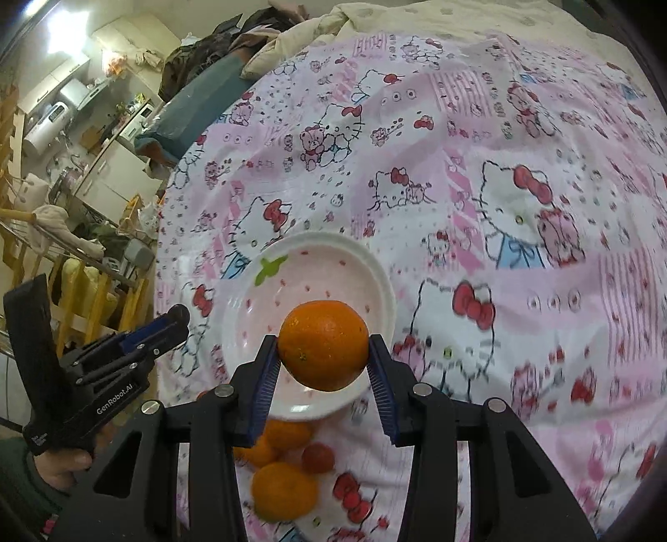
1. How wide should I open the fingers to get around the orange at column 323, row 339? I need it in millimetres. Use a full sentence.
A grasp on the orange at column 323, row 339 requires a jaw opening of about 39 mm.
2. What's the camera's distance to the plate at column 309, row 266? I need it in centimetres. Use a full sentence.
The depth of the plate at column 309, row 266 is 29.5 cm.
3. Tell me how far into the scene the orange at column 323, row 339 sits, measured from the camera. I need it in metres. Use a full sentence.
The orange at column 323, row 339 sits 0.101 m from the camera.
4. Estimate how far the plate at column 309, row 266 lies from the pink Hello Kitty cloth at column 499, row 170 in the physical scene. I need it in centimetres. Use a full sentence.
From the pink Hello Kitty cloth at column 499, row 170 to the plate at column 309, row 266 it is 25.2 cm.
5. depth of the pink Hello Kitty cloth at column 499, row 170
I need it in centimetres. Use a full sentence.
The camera is separated from the pink Hello Kitty cloth at column 499, row 170 by 22.2 cm.
